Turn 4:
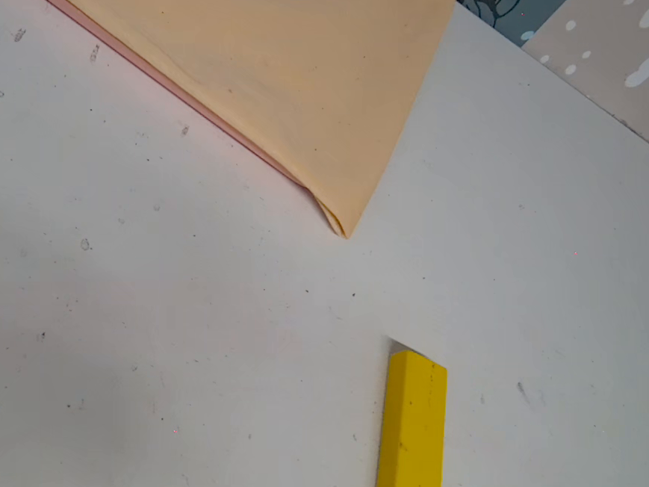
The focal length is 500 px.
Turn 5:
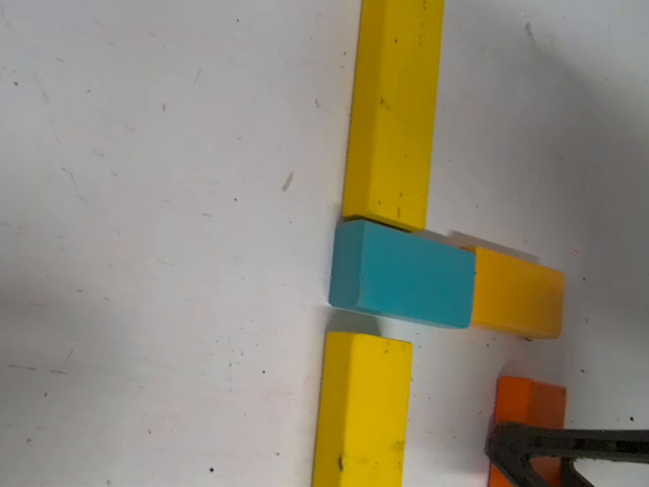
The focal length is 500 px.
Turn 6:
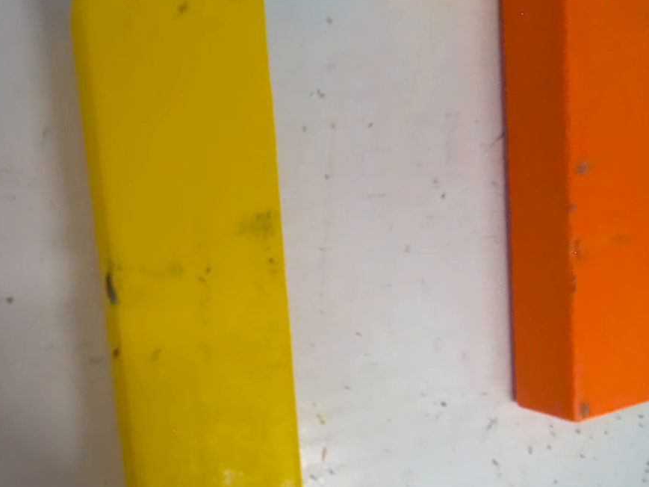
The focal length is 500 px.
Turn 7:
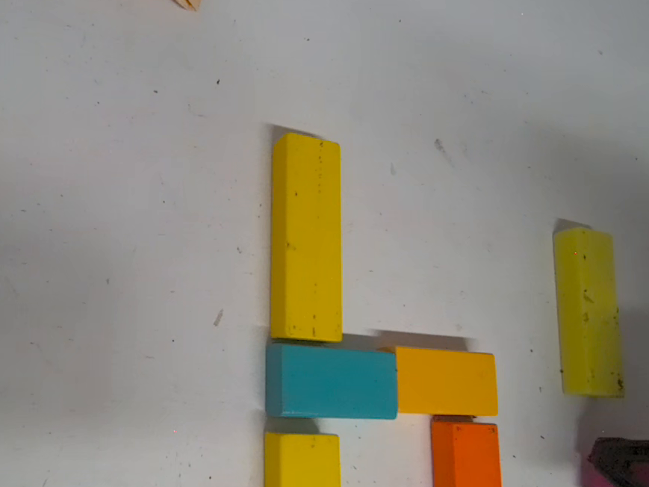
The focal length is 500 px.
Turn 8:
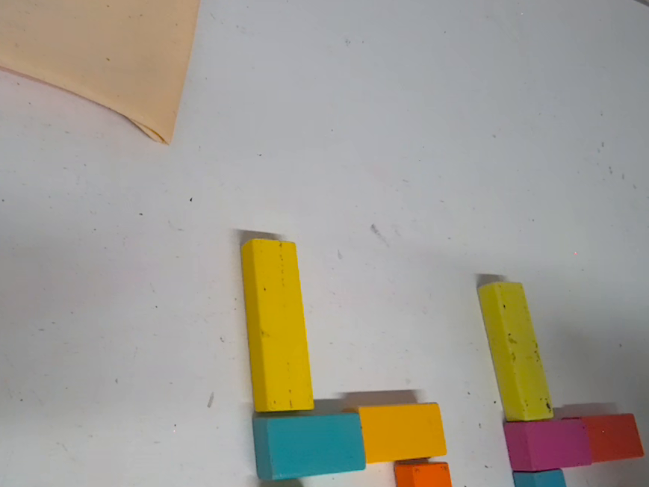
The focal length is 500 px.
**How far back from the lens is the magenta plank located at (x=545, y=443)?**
~0.369 m

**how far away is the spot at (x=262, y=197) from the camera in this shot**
~0.319 m

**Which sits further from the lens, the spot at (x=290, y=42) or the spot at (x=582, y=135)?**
the spot at (x=582, y=135)

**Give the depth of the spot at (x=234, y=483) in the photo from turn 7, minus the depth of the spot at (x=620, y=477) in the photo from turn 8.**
-0.227 m

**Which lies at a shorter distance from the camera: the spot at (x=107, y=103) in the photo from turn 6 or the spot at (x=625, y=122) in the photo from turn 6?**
the spot at (x=107, y=103) in the photo from turn 6

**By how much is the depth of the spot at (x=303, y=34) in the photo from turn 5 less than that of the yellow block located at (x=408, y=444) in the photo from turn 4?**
0.073 m

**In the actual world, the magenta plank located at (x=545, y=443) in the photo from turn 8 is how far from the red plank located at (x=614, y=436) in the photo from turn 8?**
~0.071 m

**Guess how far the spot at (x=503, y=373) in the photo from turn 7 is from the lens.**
~0.305 m

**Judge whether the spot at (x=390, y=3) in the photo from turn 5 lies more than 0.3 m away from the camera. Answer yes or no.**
no

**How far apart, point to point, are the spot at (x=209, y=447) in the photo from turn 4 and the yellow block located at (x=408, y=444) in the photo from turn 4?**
~0.108 m

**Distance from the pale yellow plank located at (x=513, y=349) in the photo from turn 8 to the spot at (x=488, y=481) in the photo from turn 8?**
~0.085 m

